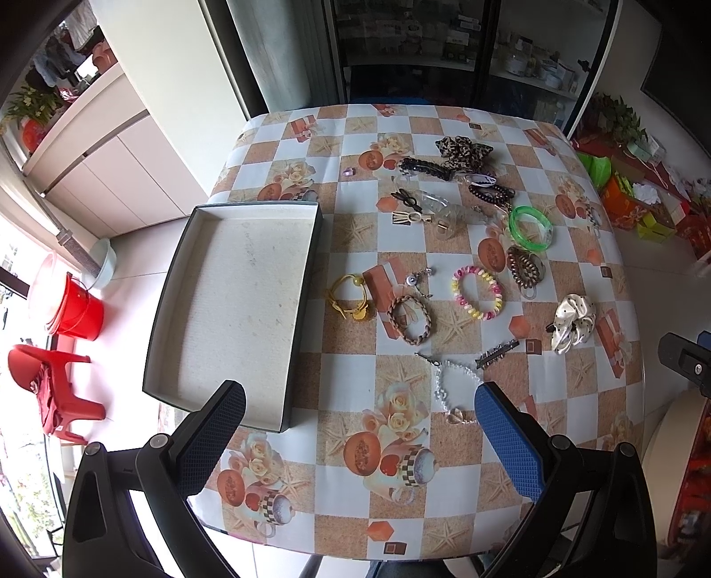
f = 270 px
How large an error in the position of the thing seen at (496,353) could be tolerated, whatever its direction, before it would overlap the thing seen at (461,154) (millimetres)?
247
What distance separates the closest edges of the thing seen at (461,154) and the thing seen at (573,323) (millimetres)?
225
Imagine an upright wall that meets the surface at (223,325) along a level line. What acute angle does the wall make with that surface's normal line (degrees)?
3
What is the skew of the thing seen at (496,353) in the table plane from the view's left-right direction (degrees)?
23
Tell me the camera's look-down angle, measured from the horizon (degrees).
67
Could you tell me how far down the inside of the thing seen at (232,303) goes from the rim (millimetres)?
28
